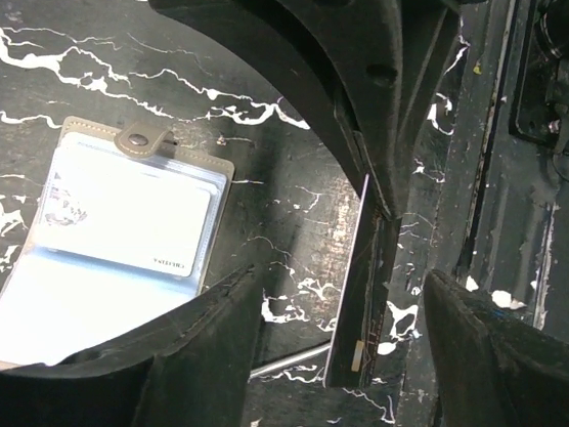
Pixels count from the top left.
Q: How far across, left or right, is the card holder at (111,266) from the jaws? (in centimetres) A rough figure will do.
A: left 14
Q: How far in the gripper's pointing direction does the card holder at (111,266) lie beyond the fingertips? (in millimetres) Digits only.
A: 64
